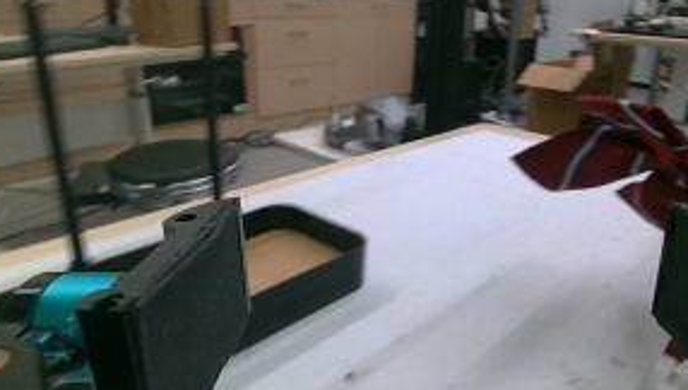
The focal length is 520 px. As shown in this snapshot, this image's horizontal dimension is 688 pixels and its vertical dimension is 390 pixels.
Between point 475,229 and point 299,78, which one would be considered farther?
point 299,78

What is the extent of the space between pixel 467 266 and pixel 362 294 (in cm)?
8.6

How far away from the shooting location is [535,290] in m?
0.338

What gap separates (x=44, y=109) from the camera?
28.2 cm

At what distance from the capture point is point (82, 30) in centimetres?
171.9

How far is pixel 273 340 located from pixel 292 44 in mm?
2931

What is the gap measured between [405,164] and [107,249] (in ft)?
1.021

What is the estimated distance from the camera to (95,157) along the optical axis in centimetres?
247.0

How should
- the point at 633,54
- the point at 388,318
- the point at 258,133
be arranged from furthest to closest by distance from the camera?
the point at 258,133 > the point at 633,54 > the point at 388,318

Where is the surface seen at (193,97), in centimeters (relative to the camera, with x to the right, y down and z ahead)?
(-79.2, -52.0, 289.4)

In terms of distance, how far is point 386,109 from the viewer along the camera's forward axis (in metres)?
2.612

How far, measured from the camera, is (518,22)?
356.5cm

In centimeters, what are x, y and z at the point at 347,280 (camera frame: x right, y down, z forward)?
(0.3, 5.4, 33.3)

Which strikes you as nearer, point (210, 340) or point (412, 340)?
point (210, 340)

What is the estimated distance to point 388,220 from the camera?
0.447 meters

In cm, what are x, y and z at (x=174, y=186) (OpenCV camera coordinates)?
(-37.9, -1.9, 122.6)

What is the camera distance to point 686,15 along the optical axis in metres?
2.264

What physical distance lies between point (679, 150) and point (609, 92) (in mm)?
2381

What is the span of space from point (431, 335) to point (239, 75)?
9.252 ft

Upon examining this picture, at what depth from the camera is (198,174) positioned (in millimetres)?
1252

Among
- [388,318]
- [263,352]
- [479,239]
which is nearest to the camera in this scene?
[263,352]

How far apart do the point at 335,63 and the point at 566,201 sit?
2.945 meters

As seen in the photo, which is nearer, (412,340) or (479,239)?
(412,340)
